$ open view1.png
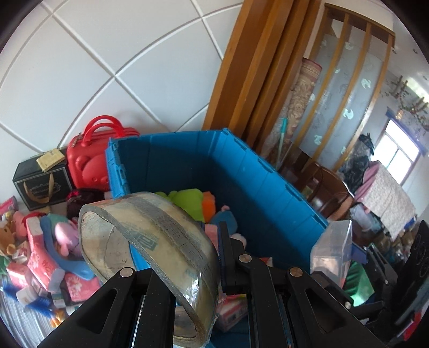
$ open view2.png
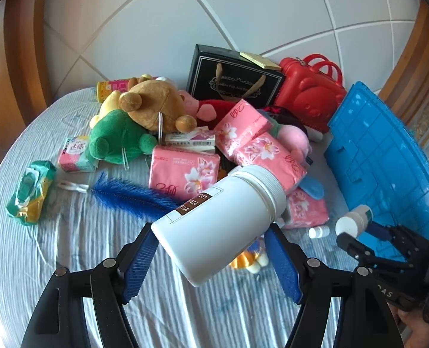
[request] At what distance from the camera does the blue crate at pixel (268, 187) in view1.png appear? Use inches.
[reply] 18.6 in
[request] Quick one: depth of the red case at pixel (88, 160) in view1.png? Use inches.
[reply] 17.2 in
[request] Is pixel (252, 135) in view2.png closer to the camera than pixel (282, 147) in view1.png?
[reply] yes
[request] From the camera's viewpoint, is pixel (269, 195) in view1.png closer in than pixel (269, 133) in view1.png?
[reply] yes
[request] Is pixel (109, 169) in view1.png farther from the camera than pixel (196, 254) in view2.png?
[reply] yes
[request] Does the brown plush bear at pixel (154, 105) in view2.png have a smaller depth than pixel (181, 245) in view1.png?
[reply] no
